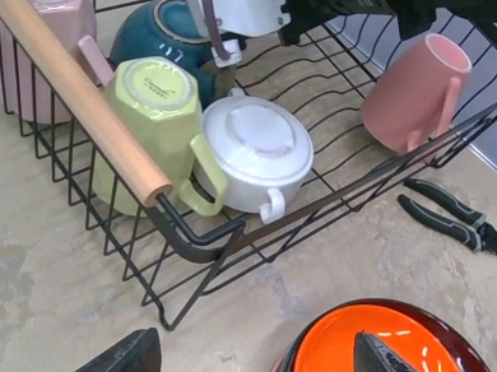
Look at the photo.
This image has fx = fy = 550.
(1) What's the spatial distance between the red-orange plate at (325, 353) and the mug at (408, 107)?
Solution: 27.3 cm
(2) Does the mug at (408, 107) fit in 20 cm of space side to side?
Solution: yes
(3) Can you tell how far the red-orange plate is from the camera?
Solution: 44.0 cm
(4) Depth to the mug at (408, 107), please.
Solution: 55.8 cm
